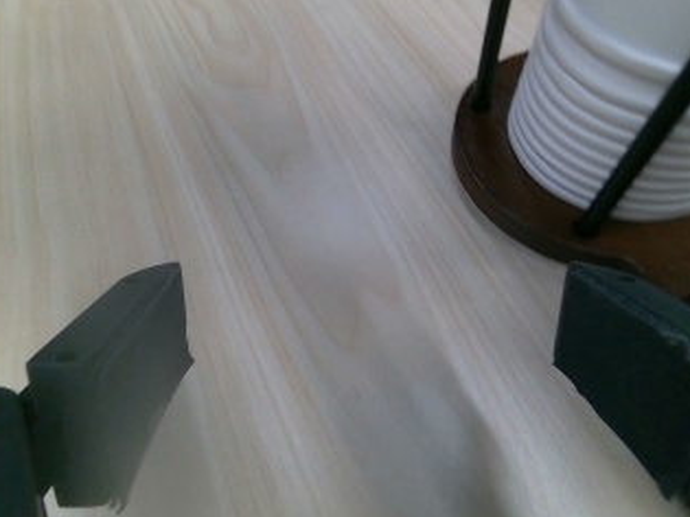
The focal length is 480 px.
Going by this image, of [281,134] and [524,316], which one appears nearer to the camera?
[524,316]

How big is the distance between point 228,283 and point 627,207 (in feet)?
0.440

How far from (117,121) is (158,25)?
7.3 centimetres

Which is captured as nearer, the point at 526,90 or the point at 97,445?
the point at 97,445

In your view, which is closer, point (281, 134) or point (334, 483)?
point (334, 483)

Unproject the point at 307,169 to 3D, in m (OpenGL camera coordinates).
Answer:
(-0.015, 0.036, -0.192)

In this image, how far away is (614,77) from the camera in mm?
129

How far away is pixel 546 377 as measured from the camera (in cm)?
14.5

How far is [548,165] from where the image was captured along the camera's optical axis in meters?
0.163

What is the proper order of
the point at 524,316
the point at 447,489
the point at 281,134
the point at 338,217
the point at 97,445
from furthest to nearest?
the point at 281,134 → the point at 338,217 → the point at 524,316 → the point at 447,489 → the point at 97,445

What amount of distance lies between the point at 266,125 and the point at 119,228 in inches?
2.95

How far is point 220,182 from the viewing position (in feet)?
0.624

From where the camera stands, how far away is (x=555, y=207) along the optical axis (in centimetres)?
16.4

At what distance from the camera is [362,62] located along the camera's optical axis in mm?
226

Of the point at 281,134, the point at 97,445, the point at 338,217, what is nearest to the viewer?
the point at 97,445

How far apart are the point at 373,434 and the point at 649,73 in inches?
4.73

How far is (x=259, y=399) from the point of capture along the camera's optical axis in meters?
0.144

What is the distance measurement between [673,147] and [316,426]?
127 mm

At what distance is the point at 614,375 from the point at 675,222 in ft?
0.352

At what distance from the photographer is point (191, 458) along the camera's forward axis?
13.6cm

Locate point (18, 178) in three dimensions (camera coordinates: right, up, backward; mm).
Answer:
(-139, 34, -195)

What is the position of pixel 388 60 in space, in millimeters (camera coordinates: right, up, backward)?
(21, 94, -226)

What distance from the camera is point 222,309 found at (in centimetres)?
16.1
